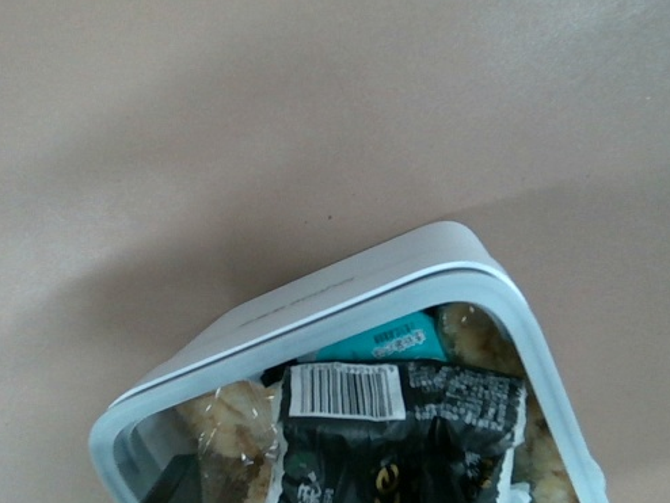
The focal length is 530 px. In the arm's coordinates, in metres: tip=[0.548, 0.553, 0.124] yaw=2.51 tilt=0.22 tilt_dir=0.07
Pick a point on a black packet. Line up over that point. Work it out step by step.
Black packet: pixel (361, 426)
Going straight down, the gripper lands at: (310, 473)
Error right in the picture ~ 0.017 m
Error up in the picture ~ 0.020 m
Picture right, in the arm's axes = (cos(yaw), sin(yaw)) = (cos(2.51), sin(2.51)) = (-0.807, 0.590)
Picture up, in the arm's axes = (-sin(yaw), cos(yaw)) = (-0.590, -0.807)
Move = error right * picture right + error up * picture up = 0.017 * (-0.807, 0.590) + 0.020 * (-0.590, -0.807) = (-0.026, -0.006) m
Target = tip + move = (0.548, 0.553) + (-0.026, -0.006) = (0.522, 0.547) m
Length of the move = sqrt((-0.026)**2 + (-0.006)**2) = 0.027 m
Lined up to begin with (within 0.02 m)? 0.027 >= 0.02, so no
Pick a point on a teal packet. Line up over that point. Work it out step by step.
Teal packet: pixel (410, 338)
Going straight down, the gripper lands at: (310, 473)
Error right in the picture ~ 0.030 m
Error up in the picture ~ 0.039 m
Picture right, in the arm's axes = (cos(yaw), sin(yaw)) = (cos(2.51), sin(2.51)) = (-0.807, 0.590)
Picture up, in the arm's axes = (-sin(yaw), cos(yaw)) = (-0.590, -0.807)
Move = error right * picture right + error up * picture up = 0.030 * (-0.807, 0.590) + 0.039 * (-0.590, -0.807) = (-0.047, -0.014) m
Target = tip + move = (0.548, 0.553) + (-0.047, -0.014) = (0.501, 0.539) m
Length of the move = sqrt((-0.047)**2 + (-0.014)**2) = 0.049 m
Lined up to begin with (within 0.02 m)? 0.049 >= 0.02, so no
